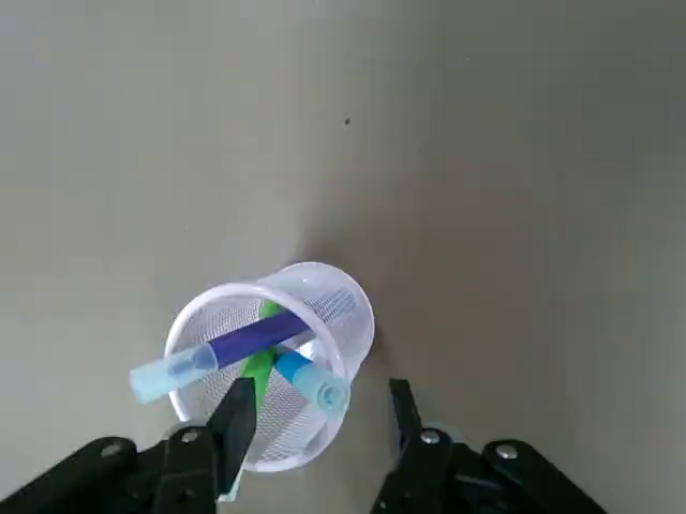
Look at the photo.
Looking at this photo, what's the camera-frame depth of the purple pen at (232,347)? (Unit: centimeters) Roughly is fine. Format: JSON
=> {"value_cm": 20}
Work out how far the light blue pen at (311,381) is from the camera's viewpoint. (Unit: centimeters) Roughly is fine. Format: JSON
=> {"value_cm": 18}
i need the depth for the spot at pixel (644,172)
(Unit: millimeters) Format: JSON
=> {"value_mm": 225}
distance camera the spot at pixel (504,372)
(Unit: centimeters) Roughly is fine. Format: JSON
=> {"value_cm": 26}
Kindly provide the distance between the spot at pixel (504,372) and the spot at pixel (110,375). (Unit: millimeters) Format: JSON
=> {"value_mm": 295}
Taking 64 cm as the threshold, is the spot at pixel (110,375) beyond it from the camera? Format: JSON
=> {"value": false}
